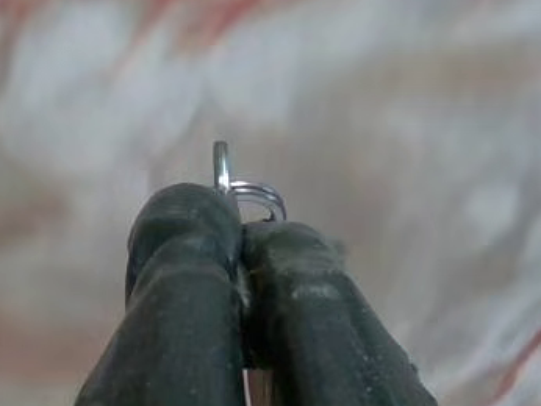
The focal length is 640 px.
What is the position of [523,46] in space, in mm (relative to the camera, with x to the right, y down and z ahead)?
(83, -53, 226)

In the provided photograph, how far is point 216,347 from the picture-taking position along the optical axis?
6.3 centimetres

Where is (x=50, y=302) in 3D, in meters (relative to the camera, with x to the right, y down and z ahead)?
(-0.085, 0.038, 0.231)

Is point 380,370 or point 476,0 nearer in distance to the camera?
point 380,370

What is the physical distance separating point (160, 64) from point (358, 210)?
0.10 meters

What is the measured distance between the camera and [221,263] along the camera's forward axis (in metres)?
0.08

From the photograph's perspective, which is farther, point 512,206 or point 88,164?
point 512,206

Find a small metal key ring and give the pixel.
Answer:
(247, 185)

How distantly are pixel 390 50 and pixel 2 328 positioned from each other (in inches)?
6.88

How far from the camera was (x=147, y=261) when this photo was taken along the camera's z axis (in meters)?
0.08

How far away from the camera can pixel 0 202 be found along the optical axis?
0.20 meters

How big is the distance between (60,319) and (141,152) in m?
0.08

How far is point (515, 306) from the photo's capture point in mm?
291

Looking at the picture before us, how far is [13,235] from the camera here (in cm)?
21.2

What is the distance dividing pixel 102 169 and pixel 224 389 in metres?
0.16

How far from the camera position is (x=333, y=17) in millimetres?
208

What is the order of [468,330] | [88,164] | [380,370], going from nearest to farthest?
1. [380,370]
2. [88,164]
3. [468,330]

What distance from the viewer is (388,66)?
0.734 feet
